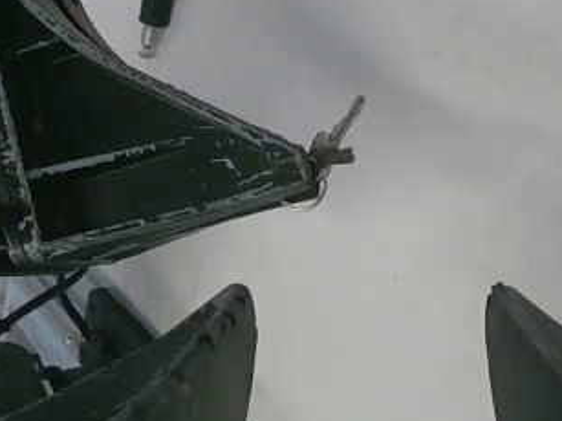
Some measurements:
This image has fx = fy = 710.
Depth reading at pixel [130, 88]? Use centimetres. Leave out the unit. 22.0
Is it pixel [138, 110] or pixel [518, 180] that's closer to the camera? pixel [138, 110]
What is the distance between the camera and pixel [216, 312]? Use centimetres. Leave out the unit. 12.7
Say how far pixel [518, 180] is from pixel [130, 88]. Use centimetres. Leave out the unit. 15.2
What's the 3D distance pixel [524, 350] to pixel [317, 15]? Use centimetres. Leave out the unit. 28.1
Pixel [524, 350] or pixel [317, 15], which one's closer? pixel [524, 350]
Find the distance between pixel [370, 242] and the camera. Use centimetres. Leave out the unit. 34.0
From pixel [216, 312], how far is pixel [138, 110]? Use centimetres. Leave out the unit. 10.8
